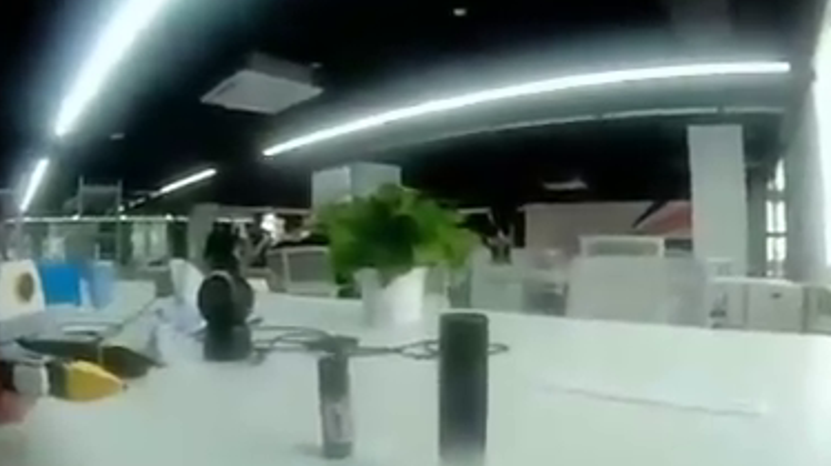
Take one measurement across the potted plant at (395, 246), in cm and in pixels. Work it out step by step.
Actual size ≈ 29.6 cm
Endpoints: (343, 283), (451, 209)
Size in the image = √((451 − 343)² + (283 − 209)²) = 131 px
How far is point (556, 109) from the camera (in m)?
4.496
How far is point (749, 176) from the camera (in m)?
4.567
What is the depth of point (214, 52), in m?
3.100
